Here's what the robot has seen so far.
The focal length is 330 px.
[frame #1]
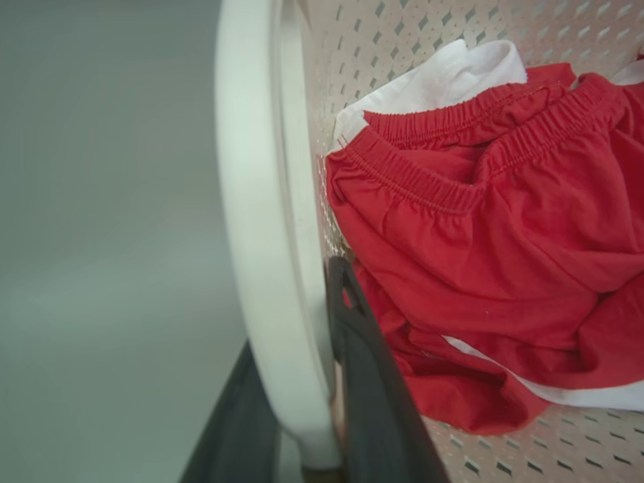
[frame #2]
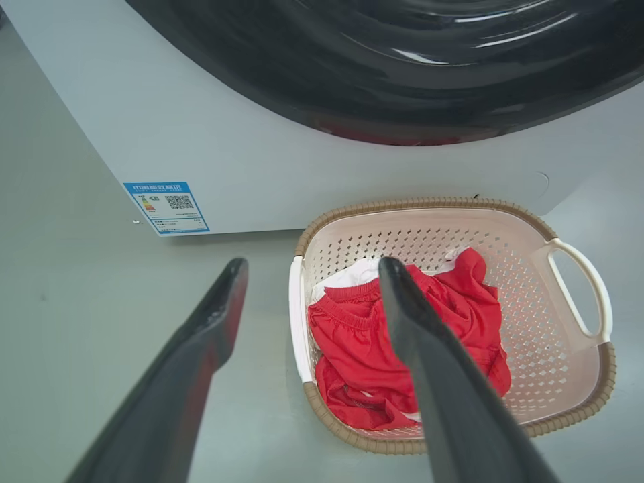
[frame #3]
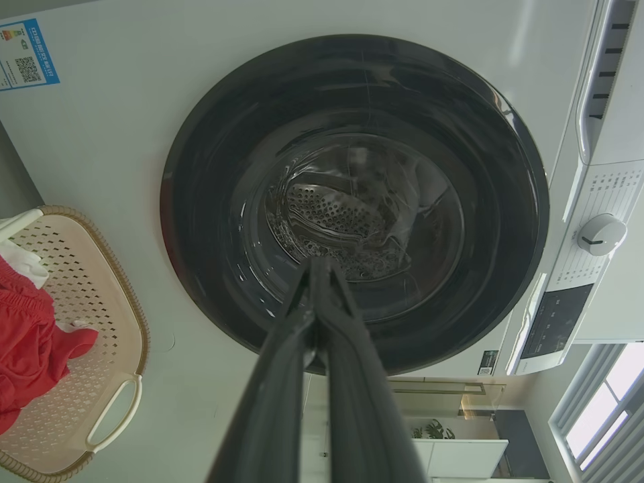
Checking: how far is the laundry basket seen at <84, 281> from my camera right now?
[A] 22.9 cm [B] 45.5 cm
[B]
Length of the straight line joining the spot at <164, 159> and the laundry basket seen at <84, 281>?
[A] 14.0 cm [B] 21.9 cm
[B]
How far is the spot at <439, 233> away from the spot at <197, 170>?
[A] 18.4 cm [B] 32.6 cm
[B]
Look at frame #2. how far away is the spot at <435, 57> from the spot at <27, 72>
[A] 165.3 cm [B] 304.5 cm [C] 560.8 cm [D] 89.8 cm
[D]
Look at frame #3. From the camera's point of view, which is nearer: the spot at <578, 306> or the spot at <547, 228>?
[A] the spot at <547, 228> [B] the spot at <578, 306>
[A]
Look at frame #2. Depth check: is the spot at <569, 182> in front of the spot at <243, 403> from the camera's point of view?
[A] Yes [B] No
[B]
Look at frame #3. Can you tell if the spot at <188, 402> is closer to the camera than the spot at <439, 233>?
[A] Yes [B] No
[B]
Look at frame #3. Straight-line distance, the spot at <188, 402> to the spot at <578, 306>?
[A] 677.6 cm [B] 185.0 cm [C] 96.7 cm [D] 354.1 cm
[C]
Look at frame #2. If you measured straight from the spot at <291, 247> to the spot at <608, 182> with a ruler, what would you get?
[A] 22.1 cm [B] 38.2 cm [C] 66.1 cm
[C]
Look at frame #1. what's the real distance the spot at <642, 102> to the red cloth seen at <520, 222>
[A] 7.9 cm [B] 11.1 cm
[B]
